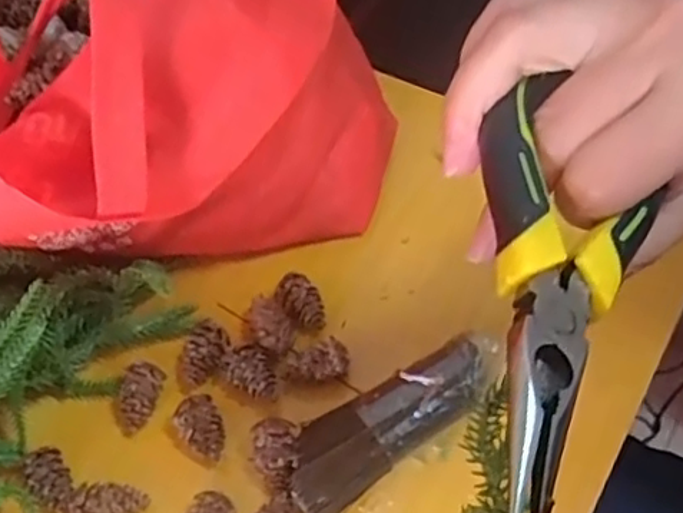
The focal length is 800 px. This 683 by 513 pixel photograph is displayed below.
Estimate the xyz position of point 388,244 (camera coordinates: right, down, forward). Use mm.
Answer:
(28, -7, 483)

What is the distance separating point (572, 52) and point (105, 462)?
29.9 centimetres

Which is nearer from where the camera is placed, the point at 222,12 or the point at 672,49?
the point at 672,49

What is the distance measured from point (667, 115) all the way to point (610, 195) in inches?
1.01

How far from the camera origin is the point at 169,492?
0.390 meters

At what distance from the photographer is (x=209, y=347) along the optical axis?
0.416m

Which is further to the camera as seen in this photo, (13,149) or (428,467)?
(428,467)

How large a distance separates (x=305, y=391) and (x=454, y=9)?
2.129 feet

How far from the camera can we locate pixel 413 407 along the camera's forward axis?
15.18 inches

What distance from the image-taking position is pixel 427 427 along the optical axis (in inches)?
15.13

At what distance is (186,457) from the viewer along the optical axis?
400mm

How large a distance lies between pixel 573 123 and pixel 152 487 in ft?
0.898

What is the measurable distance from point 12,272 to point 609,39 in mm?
289

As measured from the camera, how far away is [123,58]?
1.062 ft

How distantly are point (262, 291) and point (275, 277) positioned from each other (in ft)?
0.038

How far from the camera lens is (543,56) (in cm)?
23.4

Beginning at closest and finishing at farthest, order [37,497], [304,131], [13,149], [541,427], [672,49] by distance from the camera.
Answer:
[541,427] < [672,49] < [13,149] < [37,497] < [304,131]

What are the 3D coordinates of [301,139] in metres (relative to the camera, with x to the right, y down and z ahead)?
(-0.022, -0.062, 0.426)

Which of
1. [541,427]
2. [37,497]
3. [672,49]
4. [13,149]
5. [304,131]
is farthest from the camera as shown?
[304,131]

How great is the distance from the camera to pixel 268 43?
37.1 centimetres

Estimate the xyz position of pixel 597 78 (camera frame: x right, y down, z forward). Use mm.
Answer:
(72, -50, 231)

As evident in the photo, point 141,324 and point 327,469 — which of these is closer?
point 327,469

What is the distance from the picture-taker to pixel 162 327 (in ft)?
1.425
